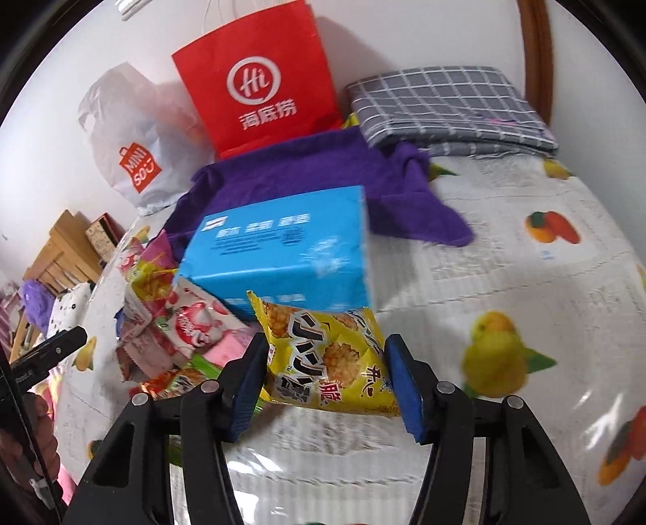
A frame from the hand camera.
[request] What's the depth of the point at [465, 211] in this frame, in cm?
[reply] 22.3
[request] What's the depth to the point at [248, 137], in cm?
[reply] 36.3
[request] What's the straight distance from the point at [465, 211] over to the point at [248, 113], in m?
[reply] 0.349
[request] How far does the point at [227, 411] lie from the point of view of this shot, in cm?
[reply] 6.5
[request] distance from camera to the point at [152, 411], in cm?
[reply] 5.6
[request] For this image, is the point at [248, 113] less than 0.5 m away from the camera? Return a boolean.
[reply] True
